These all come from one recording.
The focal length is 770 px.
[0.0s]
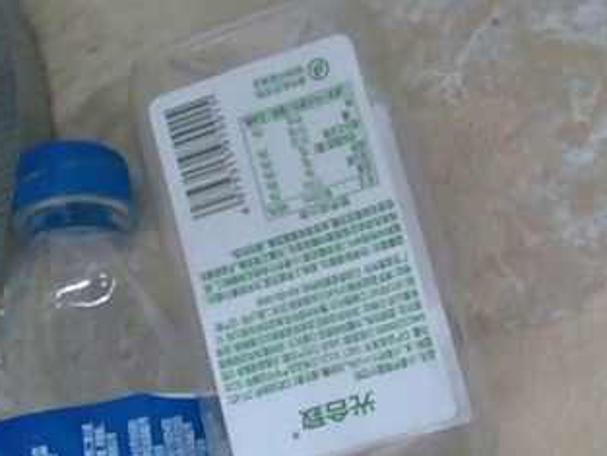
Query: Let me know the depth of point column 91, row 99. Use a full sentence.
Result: The camera sees point column 91, row 99 at a depth of 24.9 centimeters.
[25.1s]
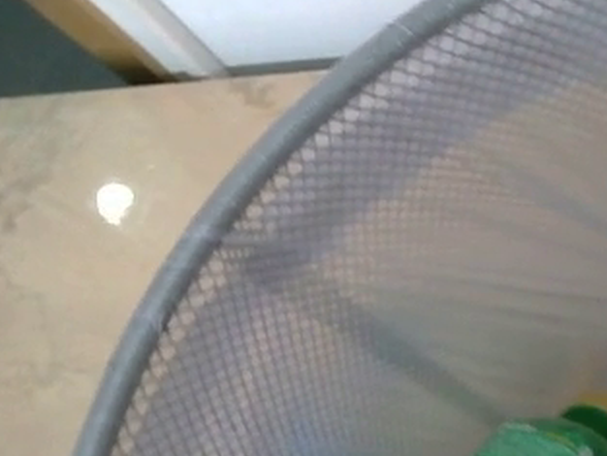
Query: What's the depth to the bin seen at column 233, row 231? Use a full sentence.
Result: The bin seen at column 233, row 231 has a depth from the camera of 17.2 centimeters.
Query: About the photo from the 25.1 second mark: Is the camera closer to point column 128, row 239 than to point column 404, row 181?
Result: No.
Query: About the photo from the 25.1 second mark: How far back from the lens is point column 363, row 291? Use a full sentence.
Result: Seen from the camera, point column 363, row 291 lies at a depth of 19.8 centimeters.
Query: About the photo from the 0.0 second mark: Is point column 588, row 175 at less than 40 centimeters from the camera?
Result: Yes.
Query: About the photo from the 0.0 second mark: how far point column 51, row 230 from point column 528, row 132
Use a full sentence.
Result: As the crow flies, point column 51, row 230 to point column 528, row 132 is 13.1 centimeters.
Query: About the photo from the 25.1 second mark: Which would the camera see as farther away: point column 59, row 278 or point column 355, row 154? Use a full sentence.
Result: Checking point column 59, row 278 against point column 355, row 154, the farther from the camera turns out to be point column 59, row 278.
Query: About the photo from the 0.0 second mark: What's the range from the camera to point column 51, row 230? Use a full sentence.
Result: The estimated depth of point column 51, row 230 from the camera is 21.3 centimeters.
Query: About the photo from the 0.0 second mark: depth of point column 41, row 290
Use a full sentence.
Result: The camera's distance to point column 41, row 290 comes out to 20.8 centimeters.
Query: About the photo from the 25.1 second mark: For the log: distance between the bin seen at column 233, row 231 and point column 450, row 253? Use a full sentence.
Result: The distance of the bin seen at column 233, row 231 from point column 450, row 253 is about 6.3 centimeters.
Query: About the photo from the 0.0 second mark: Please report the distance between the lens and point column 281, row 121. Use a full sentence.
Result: From the lens, point column 281, row 121 is about 18.4 centimeters away.
